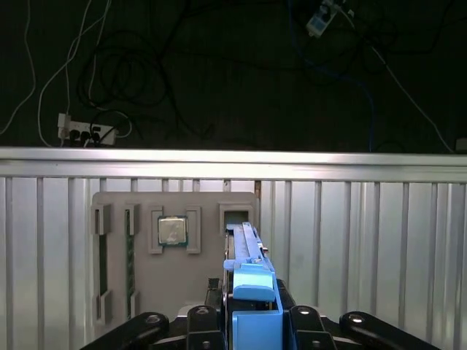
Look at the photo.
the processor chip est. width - 3 cm.
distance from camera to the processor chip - 35 cm.
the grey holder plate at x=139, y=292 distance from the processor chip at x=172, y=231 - 9 cm.
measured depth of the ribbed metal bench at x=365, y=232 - 38 cm.
